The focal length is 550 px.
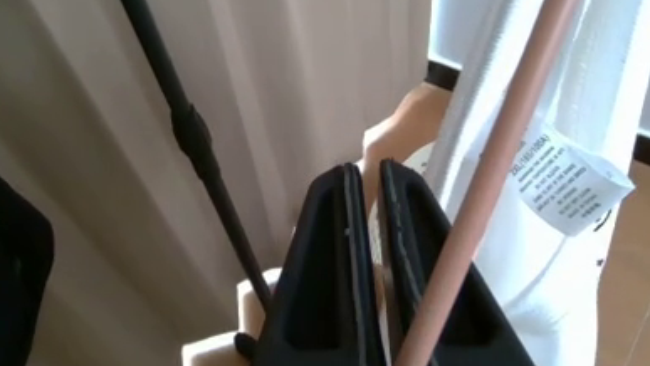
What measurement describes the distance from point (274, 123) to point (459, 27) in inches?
26.69

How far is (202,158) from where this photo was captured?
1.815 ft

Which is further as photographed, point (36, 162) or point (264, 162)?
point (264, 162)

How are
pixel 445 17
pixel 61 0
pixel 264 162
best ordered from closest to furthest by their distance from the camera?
pixel 61 0 < pixel 264 162 < pixel 445 17

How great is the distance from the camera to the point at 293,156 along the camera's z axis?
1.186 metres

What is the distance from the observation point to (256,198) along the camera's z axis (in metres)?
1.135

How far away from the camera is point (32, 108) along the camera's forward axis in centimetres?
62.9

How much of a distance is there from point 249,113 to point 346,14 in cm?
30.7

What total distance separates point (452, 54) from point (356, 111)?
1.280ft

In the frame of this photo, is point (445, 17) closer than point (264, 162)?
No

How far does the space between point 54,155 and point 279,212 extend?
0.612 metres

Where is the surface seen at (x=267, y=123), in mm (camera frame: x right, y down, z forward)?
(-109, -114, 1052)

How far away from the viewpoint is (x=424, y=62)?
1.577 m

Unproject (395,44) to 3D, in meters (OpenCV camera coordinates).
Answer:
(0.175, -0.343, 1.366)

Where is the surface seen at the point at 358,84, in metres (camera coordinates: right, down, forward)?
(0.079, -0.231, 1.293)

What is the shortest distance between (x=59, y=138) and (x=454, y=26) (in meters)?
1.106

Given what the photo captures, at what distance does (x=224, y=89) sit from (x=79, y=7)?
30.1 cm

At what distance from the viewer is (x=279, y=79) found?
1.020 metres

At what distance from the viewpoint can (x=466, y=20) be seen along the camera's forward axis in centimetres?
145.0

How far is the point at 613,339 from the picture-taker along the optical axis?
3.848ft

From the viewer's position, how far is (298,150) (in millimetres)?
1189

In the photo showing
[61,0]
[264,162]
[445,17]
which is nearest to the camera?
[61,0]
